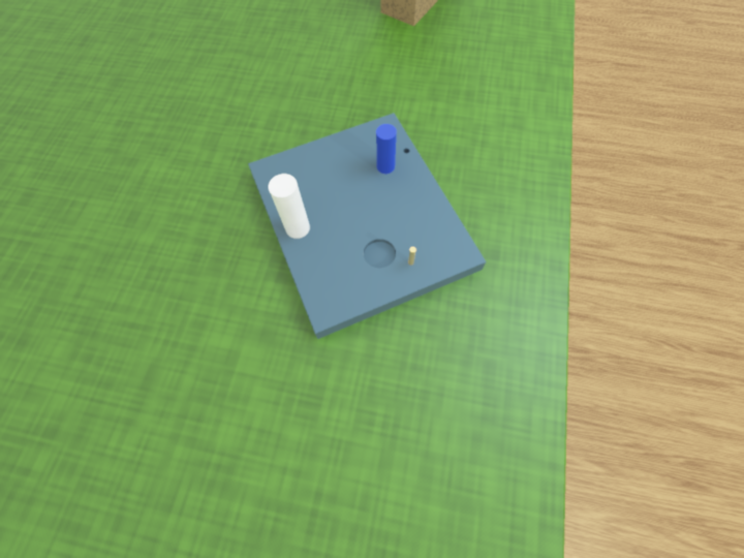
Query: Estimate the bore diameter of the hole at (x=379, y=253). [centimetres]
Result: 3
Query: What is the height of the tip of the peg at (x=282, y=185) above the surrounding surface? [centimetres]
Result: 6
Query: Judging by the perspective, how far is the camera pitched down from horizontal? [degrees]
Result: 66
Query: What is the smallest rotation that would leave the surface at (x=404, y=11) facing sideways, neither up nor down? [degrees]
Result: 0
